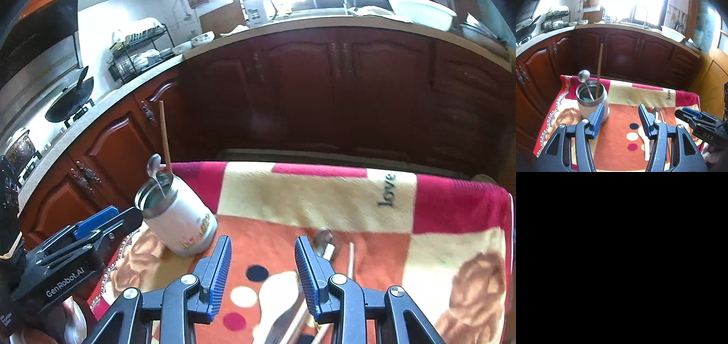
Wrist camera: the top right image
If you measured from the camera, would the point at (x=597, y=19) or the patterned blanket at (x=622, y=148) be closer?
The patterned blanket at (x=622, y=148)

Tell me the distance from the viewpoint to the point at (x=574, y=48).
33.8 inches

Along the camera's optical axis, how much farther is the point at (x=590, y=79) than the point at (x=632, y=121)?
2.3 inches

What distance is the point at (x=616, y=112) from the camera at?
12.1 inches

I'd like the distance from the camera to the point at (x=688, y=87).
37.7 inches

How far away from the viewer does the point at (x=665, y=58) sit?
33.4 inches

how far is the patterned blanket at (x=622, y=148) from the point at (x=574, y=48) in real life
45.0 inches

